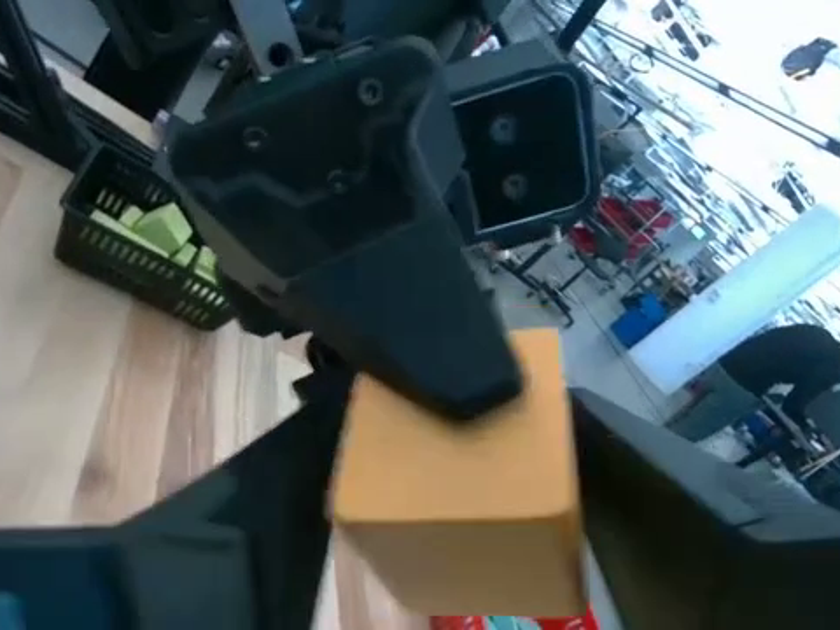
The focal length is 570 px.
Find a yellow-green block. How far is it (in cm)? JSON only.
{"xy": [163, 226], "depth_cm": 44.3}
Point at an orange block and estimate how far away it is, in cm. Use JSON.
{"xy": [454, 496], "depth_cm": 6.8}
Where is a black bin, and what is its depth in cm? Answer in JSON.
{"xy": [116, 184], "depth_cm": 46.5}
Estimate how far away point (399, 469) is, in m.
0.072
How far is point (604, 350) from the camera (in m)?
4.856
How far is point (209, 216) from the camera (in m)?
0.107
